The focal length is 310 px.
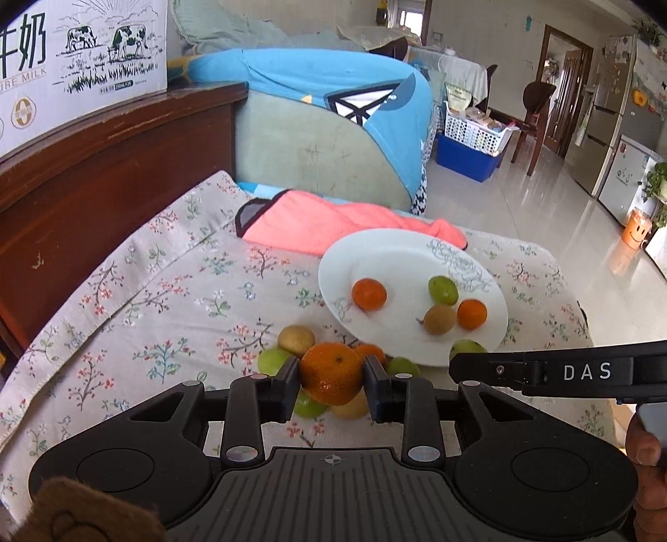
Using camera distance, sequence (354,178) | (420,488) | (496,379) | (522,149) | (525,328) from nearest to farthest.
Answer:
(420,488) → (496,379) → (525,328) → (354,178) → (522,149)

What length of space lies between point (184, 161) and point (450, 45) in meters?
4.64

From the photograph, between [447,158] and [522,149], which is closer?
[447,158]

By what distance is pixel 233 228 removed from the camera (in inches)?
15.64

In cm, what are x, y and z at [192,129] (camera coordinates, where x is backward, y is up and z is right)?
(-35.5, 21.8, -19.5)

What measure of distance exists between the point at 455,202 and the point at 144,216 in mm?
1342

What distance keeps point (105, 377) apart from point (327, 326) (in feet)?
0.68

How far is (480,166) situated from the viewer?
1.57 metres

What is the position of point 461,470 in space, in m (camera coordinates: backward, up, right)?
(-0.053, -0.038, 0.026)

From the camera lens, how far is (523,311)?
324 mm

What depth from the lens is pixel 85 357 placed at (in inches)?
8.49

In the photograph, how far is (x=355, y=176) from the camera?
0.48 m

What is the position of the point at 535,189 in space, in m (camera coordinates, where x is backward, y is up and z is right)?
(-1.801, 0.701, 1.434)

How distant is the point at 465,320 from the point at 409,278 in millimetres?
84

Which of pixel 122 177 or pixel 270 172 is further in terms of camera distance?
pixel 270 172

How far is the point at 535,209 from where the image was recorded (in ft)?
4.95

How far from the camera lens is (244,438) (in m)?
0.07

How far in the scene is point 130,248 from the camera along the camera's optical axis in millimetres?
288

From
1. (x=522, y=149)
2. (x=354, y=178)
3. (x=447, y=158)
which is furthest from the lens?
(x=522, y=149)

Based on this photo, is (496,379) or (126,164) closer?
(496,379)

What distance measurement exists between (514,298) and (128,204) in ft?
1.55

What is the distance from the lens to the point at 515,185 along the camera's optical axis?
5.741 ft

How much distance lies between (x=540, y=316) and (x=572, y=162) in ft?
11.89
